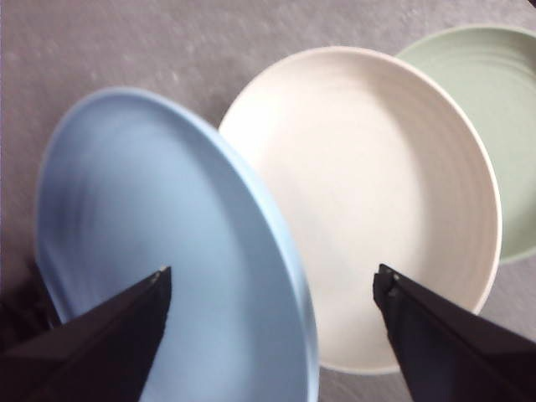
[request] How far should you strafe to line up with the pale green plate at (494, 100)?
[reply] I'd say 189mm to the right.
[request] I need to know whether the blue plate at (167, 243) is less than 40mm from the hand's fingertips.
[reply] No.
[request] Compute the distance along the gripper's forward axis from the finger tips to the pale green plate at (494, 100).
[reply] Something like 223mm.
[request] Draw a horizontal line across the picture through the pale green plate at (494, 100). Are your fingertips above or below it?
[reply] The fingertips appear below the pale green plate at (494, 100) in the picture.
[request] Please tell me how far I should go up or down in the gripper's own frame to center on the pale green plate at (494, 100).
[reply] Go 38mm up.
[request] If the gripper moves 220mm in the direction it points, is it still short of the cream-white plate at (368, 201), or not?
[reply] No.
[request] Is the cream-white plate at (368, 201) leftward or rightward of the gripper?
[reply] Easy: right.
